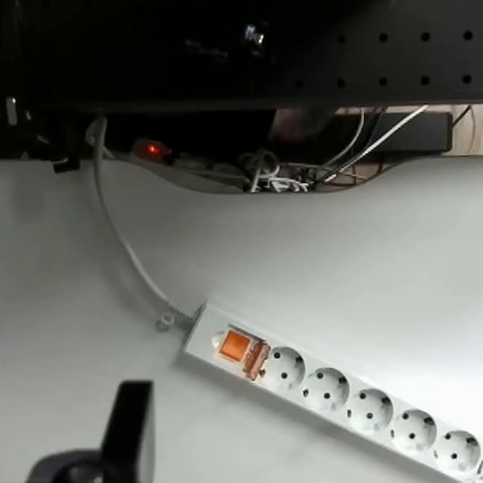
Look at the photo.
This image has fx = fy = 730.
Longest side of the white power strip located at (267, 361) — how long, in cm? 28.5
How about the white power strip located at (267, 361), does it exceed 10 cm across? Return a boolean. false
